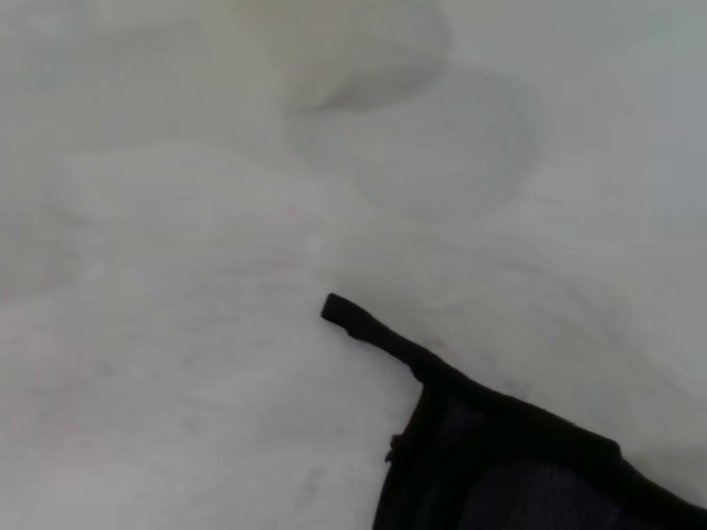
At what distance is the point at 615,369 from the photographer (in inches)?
8.09

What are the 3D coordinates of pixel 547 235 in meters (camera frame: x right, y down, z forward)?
(0.062, -0.010, 0.224)

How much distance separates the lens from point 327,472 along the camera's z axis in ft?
0.629

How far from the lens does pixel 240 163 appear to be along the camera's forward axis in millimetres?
232

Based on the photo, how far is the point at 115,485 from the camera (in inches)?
7.42

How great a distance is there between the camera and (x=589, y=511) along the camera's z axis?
18.1 centimetres

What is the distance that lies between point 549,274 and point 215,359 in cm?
10.9

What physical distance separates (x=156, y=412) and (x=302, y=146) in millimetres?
101

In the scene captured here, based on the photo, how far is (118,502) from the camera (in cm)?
18.7

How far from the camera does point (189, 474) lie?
190 mm

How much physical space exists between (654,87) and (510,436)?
146mm

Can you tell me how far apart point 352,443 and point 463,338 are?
1.86 inches

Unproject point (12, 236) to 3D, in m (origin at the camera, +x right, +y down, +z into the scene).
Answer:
(-0.112, -0.010, 0.218)

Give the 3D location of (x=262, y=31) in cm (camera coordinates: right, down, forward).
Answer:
(-3.7, -8.9, 25.6)

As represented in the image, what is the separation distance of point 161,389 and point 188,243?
0.048 m

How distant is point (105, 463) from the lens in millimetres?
191

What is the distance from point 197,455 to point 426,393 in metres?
0.068

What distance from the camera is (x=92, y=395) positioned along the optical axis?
0.198m
